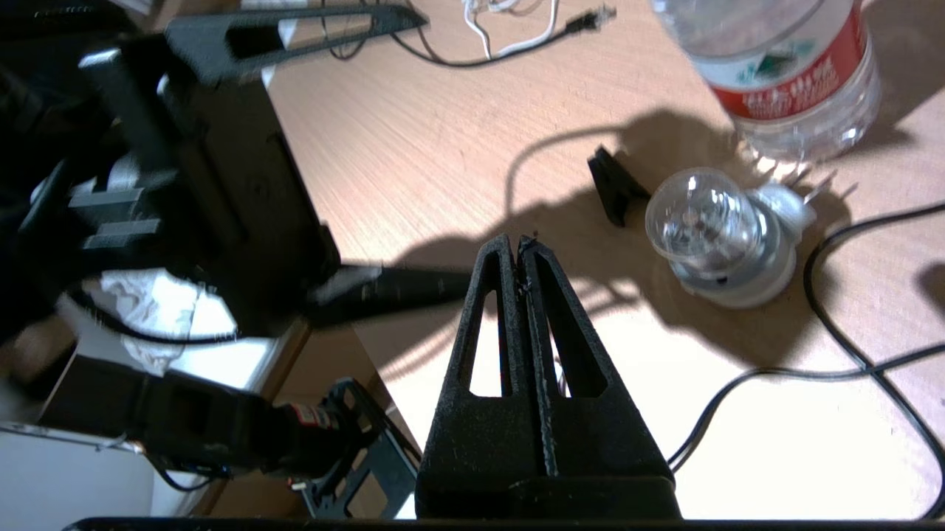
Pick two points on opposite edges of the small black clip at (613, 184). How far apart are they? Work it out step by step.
True span ≈ 2.5 cm
Edges: (600, 198), (627, 171)
Apparent span = sqrt((627 - 600)^2 + (198 - 171)^2) = 38 px
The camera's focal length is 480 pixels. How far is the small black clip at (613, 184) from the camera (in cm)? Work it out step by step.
Distance = focal length * true span / apparent span = 480 * 2.5 / 38 = 31.6 cm
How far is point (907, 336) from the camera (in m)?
0.225
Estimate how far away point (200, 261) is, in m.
0.170
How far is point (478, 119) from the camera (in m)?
0.501
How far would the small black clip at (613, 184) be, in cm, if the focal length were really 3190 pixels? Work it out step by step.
Distance = focal length * true span / apparent span = 3190 * 2.5 / 38 = 209.9 cm
